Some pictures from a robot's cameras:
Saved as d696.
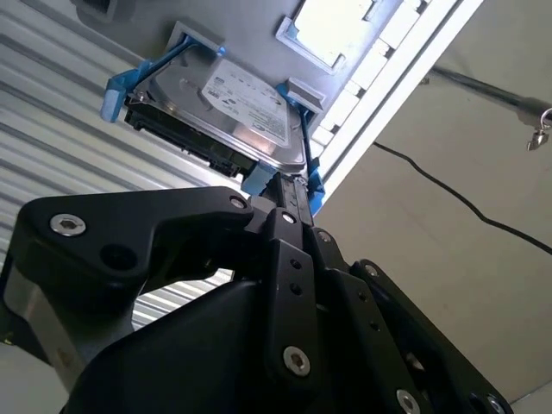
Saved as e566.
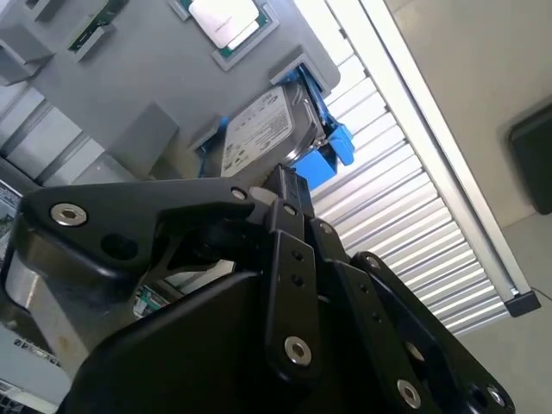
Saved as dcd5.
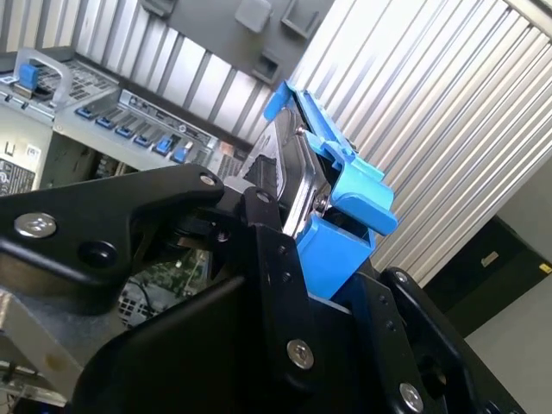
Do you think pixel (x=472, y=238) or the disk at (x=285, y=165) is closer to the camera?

disk at (x=285, y=165)

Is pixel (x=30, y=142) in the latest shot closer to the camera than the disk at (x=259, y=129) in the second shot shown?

no

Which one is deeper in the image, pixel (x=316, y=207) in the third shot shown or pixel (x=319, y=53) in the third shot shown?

pixel (x=319, y=53) in the third shot shown

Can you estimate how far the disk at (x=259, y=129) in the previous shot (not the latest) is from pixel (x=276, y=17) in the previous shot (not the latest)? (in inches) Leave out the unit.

4.2

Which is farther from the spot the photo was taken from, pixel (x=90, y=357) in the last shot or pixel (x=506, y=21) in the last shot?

pixel (x=506, y=21) in the last shot

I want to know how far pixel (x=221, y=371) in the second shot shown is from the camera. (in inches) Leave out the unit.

2.5

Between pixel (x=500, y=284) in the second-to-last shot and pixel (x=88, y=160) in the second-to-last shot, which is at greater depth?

pixel (x=500, y=284) in the second-to-last shot

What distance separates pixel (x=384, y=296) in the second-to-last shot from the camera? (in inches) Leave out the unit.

4.2

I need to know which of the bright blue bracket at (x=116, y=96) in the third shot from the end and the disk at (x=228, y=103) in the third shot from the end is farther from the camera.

disk

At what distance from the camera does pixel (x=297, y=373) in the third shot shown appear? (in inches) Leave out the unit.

2.5

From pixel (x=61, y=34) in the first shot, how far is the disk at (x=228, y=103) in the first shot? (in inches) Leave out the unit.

7.7

